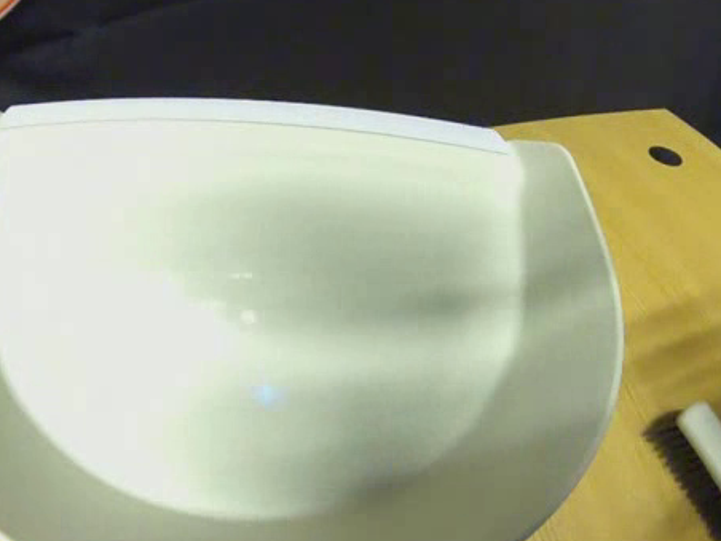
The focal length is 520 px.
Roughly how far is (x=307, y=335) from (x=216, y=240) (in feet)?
0.12

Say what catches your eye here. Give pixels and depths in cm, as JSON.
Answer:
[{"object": "dustpan", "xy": [251, 340], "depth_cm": 12.6}]

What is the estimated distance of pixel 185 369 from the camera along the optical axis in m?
0.12

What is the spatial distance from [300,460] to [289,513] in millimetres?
16

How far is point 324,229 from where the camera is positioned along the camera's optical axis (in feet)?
0.44

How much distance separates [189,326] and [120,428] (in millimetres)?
35

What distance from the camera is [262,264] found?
0.13 meters

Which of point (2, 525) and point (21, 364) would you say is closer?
point (2, 525)

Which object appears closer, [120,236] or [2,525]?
[2,525]

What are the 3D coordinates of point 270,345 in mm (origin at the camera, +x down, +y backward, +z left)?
(22, -127, 23)

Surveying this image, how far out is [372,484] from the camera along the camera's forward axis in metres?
0.12

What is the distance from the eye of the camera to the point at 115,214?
0.395ft

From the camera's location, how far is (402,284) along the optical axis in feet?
0.46

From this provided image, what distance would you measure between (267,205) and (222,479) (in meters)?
0.08

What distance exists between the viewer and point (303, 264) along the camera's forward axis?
0.434 ft

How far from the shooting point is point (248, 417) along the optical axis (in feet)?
0.40

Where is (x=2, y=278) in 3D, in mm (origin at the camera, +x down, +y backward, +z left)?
(0, -111, 93)
